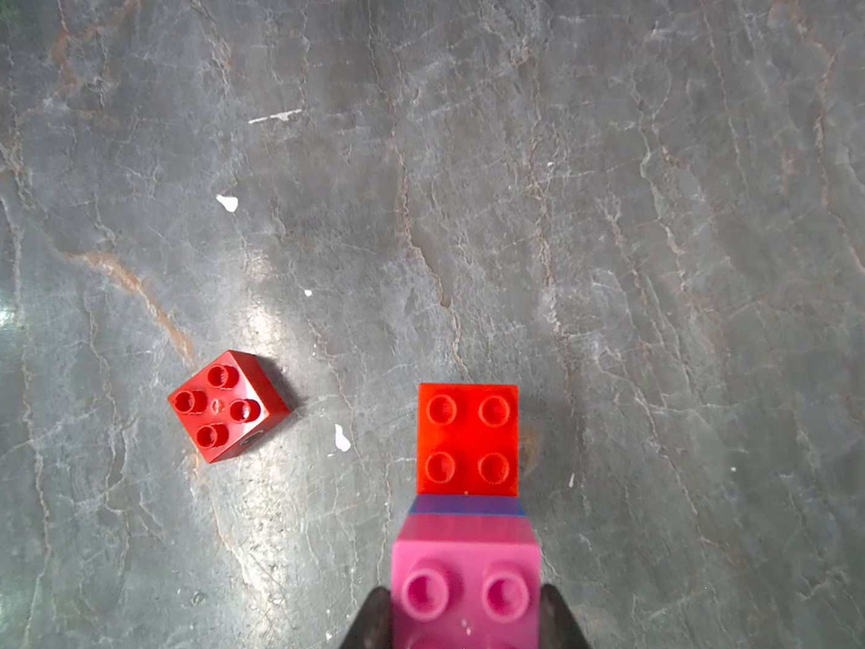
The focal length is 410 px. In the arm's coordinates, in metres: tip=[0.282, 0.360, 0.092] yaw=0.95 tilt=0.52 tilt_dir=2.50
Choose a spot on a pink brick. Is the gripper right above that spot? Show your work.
Pink brick: pixel (464, 559)
Spot straight below the gripper: (466, 599)
Gap right in the picture: about -0.001 m
Gap up in the picture: about 0.012 m
Picture right, in the arm's axes = (cos(yaw), sin(yaw)) = (cos(0.95), sin(0.95)) = (0.582, 0.813)
Picture up, in the arm's axes = (-sin(yaw), cos(yaw)) = (-0.813, 0.582)
Move = gap right * picture right + gap up * picture up = -0.001 * (0.582, 0.813) + 0.012 * (-0.813, 0.582) = (-0.010, 0.006) m
New position = tip + move = (0.282, 0.360) + (-0.010, 0.006) = (0.272, 0.366) m
Distance to move = sqrt((-0.010)^2 + 0.006^2) = 0.012 m
Lined up (within 0.02 m)? 0.012 < 0.02, so yes
